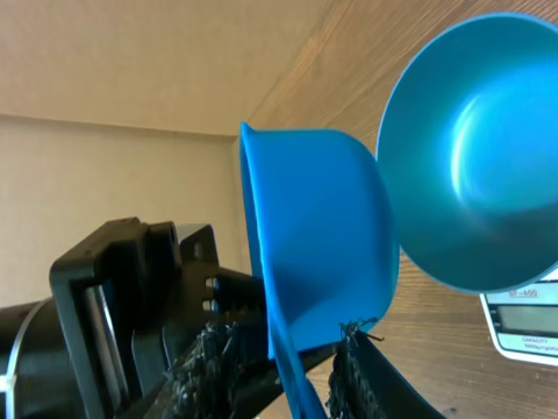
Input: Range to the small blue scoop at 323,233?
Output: Around 10.9 cm
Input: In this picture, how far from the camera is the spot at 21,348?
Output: Around 12.1 cm
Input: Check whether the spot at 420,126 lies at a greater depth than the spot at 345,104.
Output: No
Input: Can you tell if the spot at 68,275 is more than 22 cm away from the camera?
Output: No
